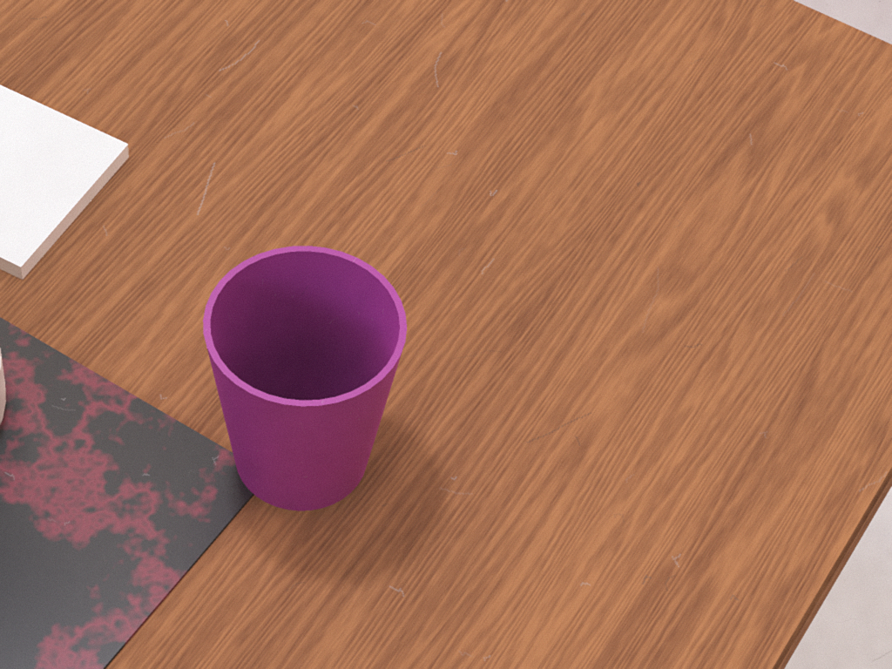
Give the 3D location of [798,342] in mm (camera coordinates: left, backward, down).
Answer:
(-170, -1125, 4)

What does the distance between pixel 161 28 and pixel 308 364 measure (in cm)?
25.7

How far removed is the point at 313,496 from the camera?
103.4cm

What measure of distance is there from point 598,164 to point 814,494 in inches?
8.56

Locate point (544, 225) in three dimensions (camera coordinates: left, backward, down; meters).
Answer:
(-0.049, -1.160, -0.054)

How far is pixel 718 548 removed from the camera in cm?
105.0

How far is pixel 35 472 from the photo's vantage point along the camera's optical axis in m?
1.05

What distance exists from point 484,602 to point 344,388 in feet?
0.39

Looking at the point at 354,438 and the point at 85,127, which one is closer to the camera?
the point at 354,438

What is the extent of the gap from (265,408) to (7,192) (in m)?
0.24

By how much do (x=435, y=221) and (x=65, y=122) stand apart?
0.19 metres

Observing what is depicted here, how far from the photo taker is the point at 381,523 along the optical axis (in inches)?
41.19

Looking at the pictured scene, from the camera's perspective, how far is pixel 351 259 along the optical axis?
1010 millimetres

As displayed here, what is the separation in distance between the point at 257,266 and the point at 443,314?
0.14 meters

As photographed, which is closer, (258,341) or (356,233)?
(258,341)

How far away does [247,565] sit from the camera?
1028mm

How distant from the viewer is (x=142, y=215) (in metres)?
1.15

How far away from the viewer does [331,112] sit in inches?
47.13

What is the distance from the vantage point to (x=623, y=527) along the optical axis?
105.3 centimetres

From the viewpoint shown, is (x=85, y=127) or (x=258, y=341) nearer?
(x=258, y=341)

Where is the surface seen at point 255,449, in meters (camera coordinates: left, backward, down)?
(0.082, -1.006, 0.050)
